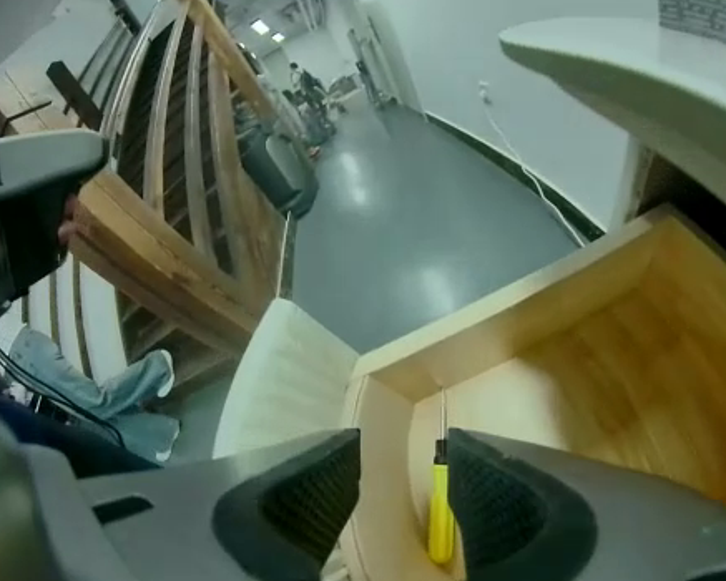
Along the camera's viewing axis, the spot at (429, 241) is 1.1 m out.
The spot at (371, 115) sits 2.9 m from the camera.
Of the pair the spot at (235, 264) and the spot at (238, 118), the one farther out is the spot at (238, 118).
